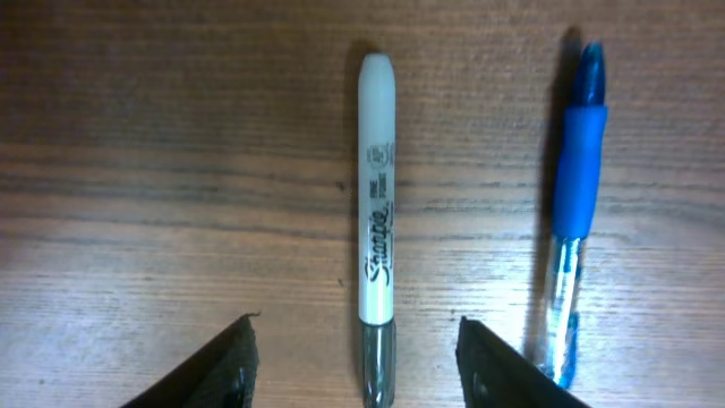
Prompt: The blue marker at pixel column 585, row 117: left or right of the hand?
Response: Pretty sure it's right.

Prompt: Which way, up or down in the wrist camera picture, should the jaws move so they point straight at the blue marker at pixel column 585, row 117?
Response: In the picture, up.

Prompt: Measured only along the gripper's pointing direction, how far away from the fingertips is the blue marker at pixel column 585, row 117, in millimetres?
Response: Around 35 millimetres forward.

